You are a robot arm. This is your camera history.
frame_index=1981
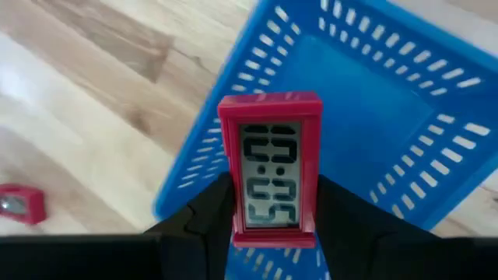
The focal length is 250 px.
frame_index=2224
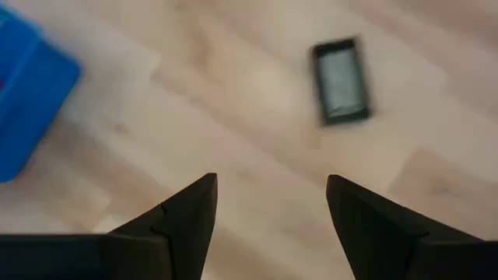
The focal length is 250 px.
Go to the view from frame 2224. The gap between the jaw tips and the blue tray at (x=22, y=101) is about 8 inches.
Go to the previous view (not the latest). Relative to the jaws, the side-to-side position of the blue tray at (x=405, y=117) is 3 inches to the right.
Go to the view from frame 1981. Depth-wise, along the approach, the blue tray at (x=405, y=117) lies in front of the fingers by 2 inches.
